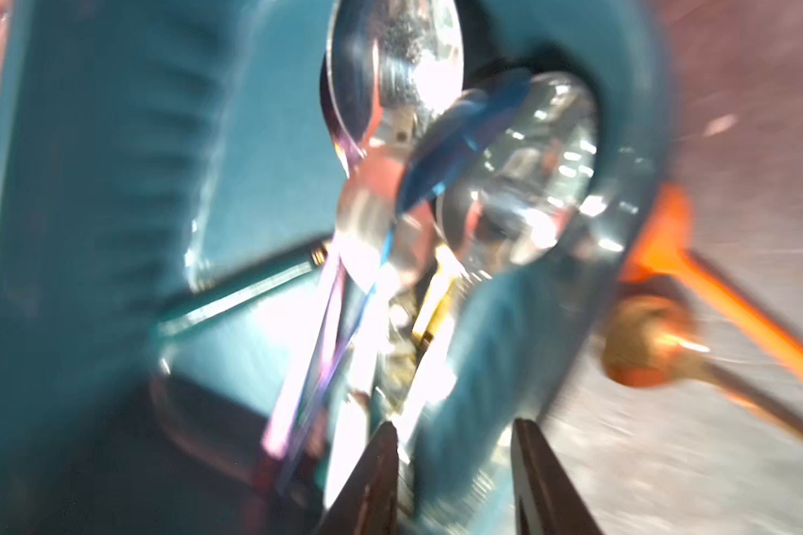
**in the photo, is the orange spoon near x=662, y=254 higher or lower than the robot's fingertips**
The orange spoon near x=662, y=254 is higher in the photo.

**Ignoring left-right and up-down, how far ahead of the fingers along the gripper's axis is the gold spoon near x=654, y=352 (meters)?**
It's 0.045 m.

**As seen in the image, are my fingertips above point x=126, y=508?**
Yes.

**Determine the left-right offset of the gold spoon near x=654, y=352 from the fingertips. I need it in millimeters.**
It's 76 mm right.

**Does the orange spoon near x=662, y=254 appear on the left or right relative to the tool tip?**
The answer is right.

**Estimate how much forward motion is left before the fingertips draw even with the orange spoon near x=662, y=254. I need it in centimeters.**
Approx. 6.9 cm.

